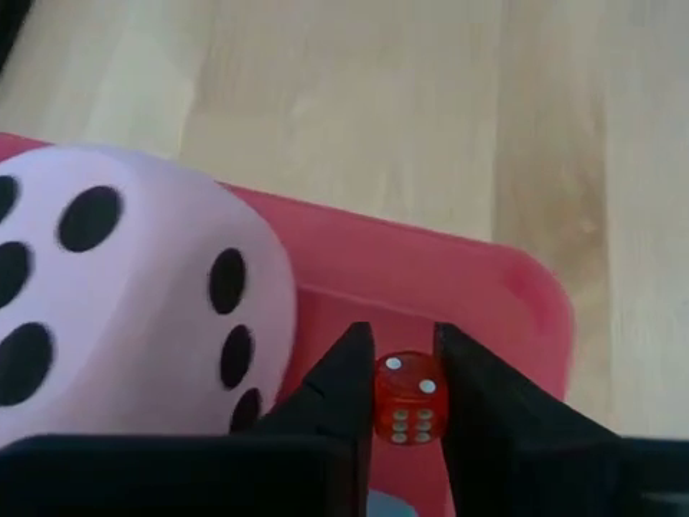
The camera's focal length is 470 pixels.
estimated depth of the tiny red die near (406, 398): 8 centimeters
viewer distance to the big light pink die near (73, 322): 9 centimeters
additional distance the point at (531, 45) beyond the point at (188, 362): 11 centimeters
